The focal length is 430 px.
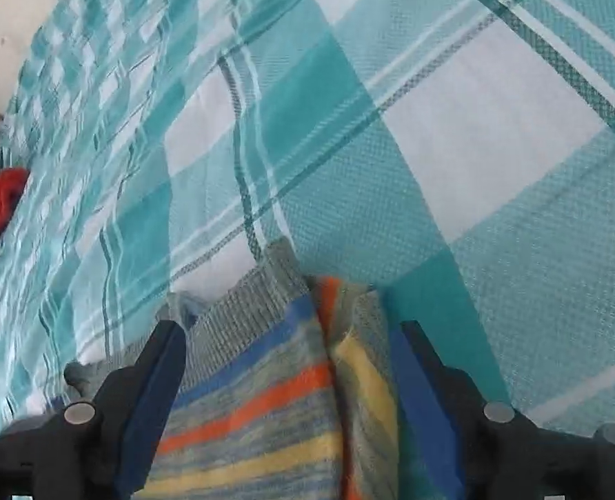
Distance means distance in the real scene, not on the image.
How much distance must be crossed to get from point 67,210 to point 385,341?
23.67 inches

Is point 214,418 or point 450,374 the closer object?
point 450,374

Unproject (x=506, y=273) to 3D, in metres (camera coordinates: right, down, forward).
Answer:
(0.069, 0.009, 0.134)

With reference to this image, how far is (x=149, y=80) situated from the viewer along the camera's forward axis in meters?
0.552

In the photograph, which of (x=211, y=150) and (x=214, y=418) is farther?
(x=211, y=150)

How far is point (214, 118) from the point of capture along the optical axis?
1.034 ft

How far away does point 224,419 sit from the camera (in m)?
0.194

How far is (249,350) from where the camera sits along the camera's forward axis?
19.4 cm

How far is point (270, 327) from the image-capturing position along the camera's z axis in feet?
0.617

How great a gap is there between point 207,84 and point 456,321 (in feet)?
0.977

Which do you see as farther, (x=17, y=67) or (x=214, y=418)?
(x=17, y=67)

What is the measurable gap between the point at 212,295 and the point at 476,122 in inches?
6.69

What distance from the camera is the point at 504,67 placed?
0.501 ft

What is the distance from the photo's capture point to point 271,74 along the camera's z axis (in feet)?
0.924

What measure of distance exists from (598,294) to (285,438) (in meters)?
0.127

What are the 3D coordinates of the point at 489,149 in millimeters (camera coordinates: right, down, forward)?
(72, -38, 150)

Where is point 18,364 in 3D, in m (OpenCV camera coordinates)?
(-0.397, 0.169, 0.472)

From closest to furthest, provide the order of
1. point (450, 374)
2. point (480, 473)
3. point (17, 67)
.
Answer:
point (480, 473)
point (450, 374)
point (17, 67)

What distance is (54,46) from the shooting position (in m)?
1.113

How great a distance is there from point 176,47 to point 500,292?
55.8cm

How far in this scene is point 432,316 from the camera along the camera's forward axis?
149mm

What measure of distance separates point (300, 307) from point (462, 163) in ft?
0.291

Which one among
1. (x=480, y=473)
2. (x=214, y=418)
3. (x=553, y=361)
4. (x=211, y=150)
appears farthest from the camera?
(x=211, y=150)
